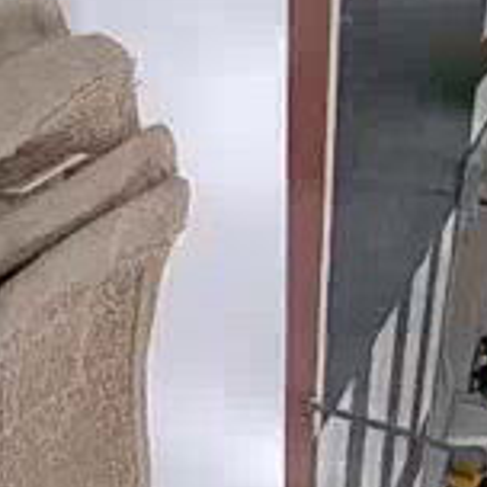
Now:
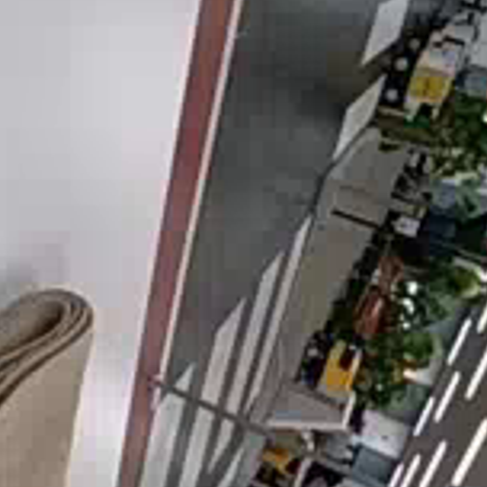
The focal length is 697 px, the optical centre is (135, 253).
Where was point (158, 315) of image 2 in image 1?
[305, 333]
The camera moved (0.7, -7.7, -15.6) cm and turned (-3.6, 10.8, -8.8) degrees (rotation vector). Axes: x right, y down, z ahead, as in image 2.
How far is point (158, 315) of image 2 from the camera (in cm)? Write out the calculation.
Same point in image 1: (305, 333)
Lens distortion: small
With the camera's turn undone = (305, 333) rotated by (3.6, -10.8, 8.8) degrees = (160, 302)
Disparity in y = 302 − 315 = -13 px
Pixels from centre = 302 − 253 = 49 px
Depth = (focal length × move down − pixels from centre × move ahead) ÷ disparity = (697 × (-7.7) − 49 × (-15.6)) ÷ (-13) = (-5366.9 − (-764.4)) ÷ (-13) = -4602.5 ÷ (-13) = 354.0 cm
